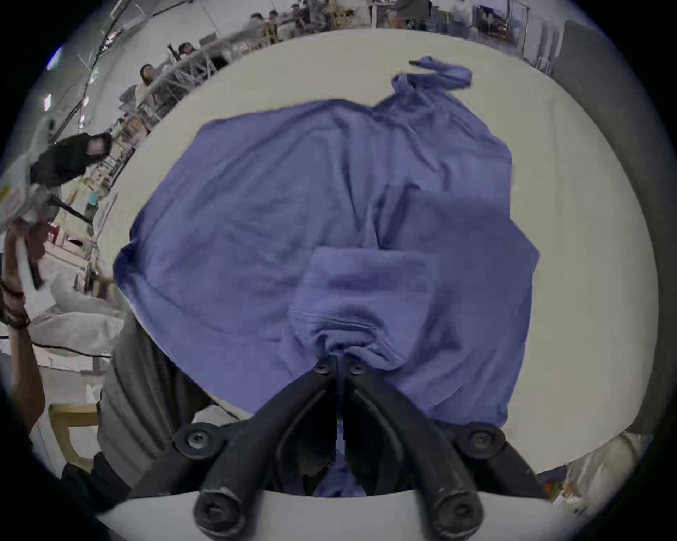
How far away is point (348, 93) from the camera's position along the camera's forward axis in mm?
209

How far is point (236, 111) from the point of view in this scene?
0.25 m

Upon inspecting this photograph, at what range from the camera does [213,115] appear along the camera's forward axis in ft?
0.89
